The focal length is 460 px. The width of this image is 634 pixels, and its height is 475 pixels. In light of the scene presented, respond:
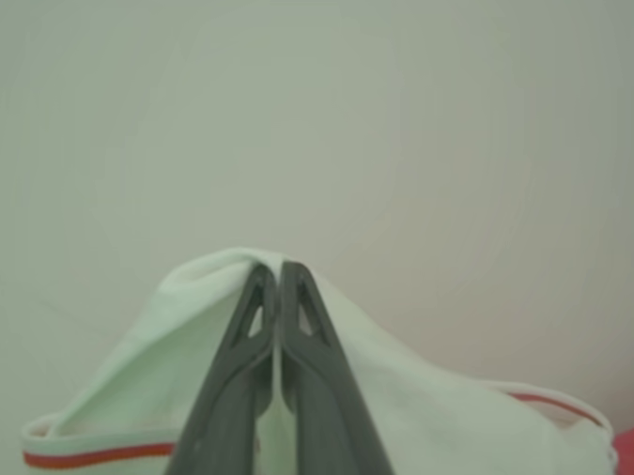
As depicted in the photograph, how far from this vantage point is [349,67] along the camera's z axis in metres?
0.297

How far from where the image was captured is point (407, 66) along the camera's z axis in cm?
31.5

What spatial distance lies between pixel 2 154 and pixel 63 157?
0.032 metres

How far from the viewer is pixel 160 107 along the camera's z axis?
0.258m

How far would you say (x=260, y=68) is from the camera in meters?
0.276

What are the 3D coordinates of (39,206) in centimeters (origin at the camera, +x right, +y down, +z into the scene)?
(-15.5, -1.8, 24.3)

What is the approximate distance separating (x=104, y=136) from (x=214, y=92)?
6.8 centimetres

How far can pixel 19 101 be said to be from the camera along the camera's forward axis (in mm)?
233

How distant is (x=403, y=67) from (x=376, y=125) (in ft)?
0.137

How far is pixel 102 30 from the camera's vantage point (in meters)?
0.243

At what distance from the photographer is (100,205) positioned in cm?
25.5

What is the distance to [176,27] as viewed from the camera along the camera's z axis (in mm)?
257

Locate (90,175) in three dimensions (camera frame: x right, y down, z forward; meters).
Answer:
(-0.128, -0.036, 0.250)

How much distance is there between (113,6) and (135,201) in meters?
0.106

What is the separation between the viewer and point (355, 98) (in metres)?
0.303

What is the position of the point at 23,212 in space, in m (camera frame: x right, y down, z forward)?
(-0.164, -0.014, 0.240)

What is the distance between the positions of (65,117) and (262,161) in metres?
0.114
